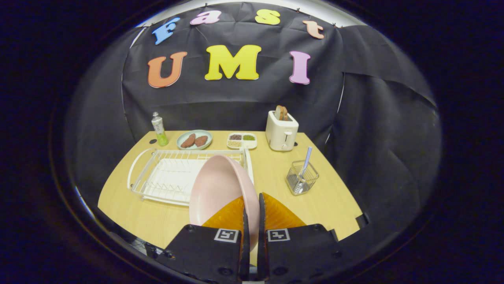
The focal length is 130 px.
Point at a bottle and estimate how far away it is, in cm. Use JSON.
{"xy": [159, 129], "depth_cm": 53.4}
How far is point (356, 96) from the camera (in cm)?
61.5
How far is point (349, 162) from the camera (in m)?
0.742
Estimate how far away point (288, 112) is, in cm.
87.0
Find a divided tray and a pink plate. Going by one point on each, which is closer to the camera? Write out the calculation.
Divided tray: pixel (241, 140), depth: about 67.9 cm
Pink plate: pixel (218, 189), depth: about 22.6 cm
Comparison: 22.6 < 67.9
Answer: pink plate
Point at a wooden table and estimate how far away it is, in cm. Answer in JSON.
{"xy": [275, 177], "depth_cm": 47.4}
